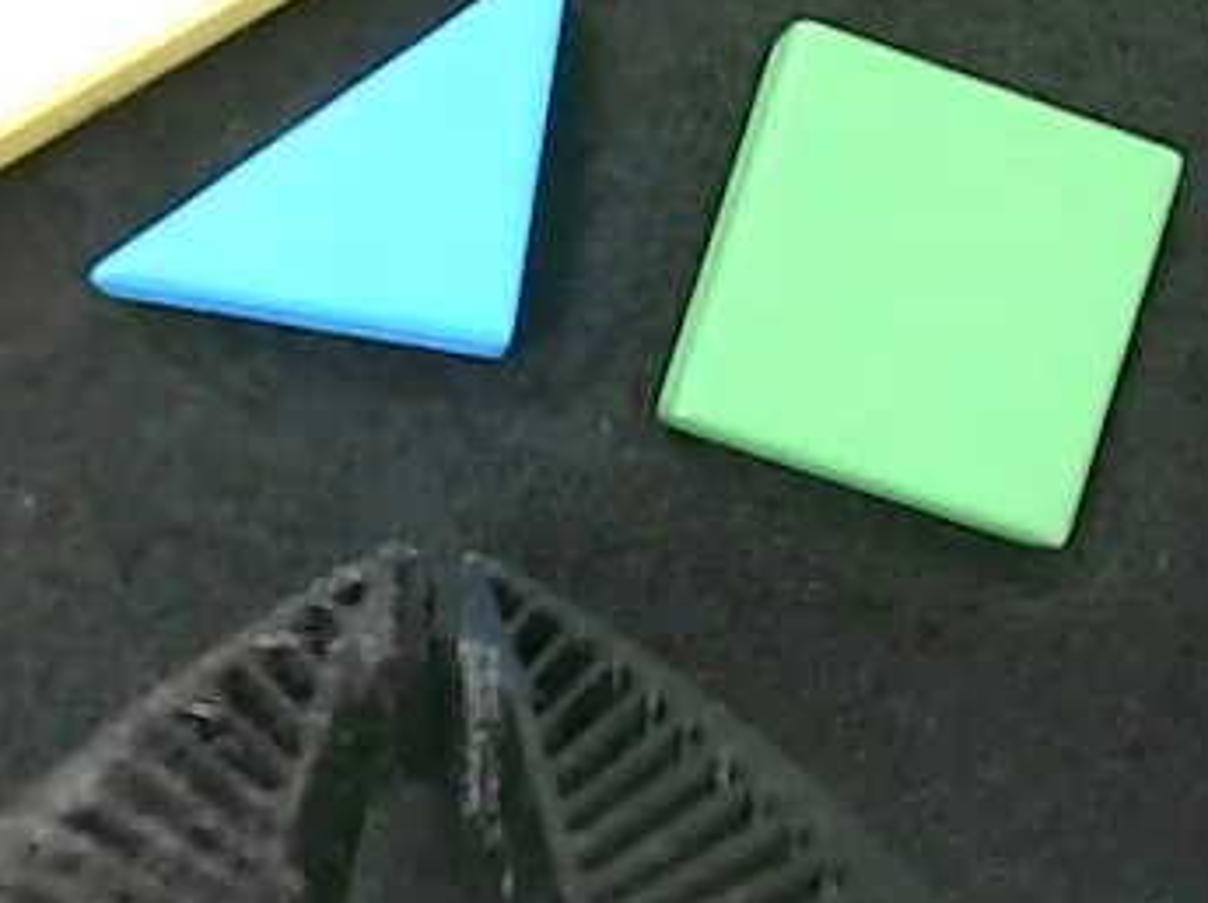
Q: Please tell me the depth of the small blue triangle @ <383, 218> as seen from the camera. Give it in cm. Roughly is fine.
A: 13 centimetres
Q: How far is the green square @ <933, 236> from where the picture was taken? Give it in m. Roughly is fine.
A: 0.13 metres
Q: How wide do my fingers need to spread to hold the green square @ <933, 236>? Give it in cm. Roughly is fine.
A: 4 centimetres
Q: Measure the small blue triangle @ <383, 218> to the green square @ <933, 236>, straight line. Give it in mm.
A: 45 millimetres
